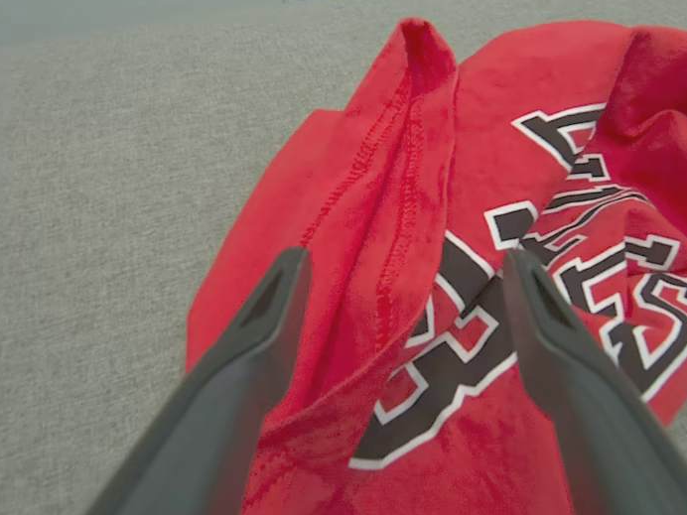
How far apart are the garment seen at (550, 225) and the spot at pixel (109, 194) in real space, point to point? About 7.2 inches.
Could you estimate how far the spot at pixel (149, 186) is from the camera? About 8.5 inches.
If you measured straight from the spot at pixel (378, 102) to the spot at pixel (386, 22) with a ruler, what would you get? About 6.6 inches.
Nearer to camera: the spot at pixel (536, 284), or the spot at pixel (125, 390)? The spot at pixel (536, 284).
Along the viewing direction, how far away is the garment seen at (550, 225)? About 6.9 inches.
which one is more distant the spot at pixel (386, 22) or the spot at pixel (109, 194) The spot at pixel (386, 22).
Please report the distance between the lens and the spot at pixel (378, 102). About 6.9 inches.
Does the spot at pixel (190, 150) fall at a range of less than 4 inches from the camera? No.
